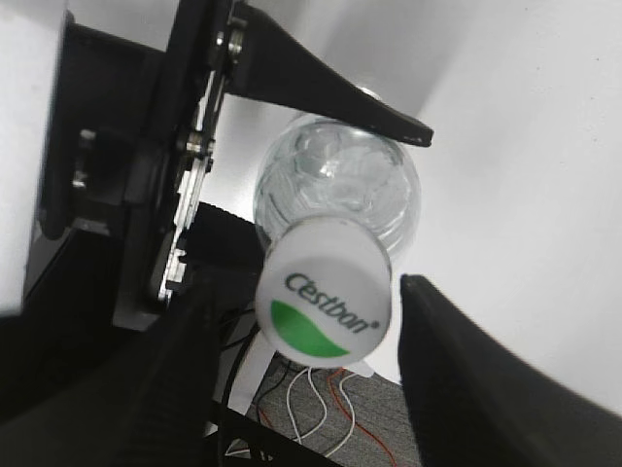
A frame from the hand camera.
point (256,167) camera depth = 27.4 cm
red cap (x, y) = not visible
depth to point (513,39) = 23.9 cm
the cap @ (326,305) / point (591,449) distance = 5.5 cm
